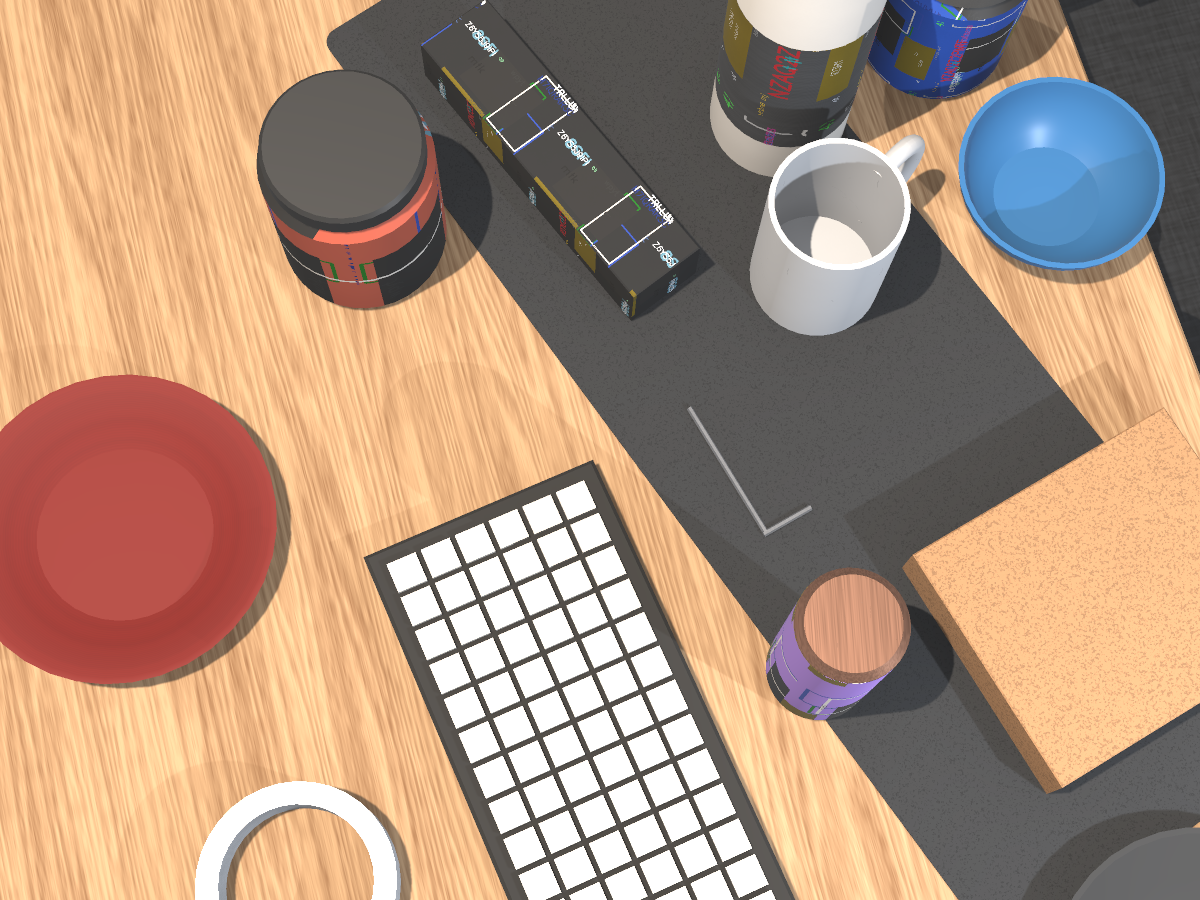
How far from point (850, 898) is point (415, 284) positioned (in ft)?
1.286

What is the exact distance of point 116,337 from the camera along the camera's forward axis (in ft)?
3.396

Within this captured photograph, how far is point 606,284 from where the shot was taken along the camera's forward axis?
1036mm

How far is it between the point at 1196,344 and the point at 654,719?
1.053 meters

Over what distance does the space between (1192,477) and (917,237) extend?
0.647 feet

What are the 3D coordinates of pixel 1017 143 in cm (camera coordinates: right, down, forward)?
(23.2, -17.0, 106.7)

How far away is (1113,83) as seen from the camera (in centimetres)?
191.3

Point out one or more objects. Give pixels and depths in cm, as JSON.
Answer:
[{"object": "box", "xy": [559, 159], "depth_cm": 102.5}, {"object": "can", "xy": [837, 643], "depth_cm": 86.1}]

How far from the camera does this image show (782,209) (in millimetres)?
1028

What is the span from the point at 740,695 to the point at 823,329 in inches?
7.94

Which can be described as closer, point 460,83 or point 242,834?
point 242,834

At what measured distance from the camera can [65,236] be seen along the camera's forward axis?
1050 mm

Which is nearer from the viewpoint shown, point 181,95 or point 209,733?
point 209,733

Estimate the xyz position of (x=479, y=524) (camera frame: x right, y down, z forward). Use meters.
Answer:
(-0.063, 0.039, 0.997)

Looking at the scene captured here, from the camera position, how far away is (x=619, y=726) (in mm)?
970

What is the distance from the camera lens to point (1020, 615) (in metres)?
0.968

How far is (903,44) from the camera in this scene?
1032 mm

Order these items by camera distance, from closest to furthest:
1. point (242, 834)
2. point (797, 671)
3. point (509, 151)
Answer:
point (797, 671) → point (242, 834) → point (509, 151)
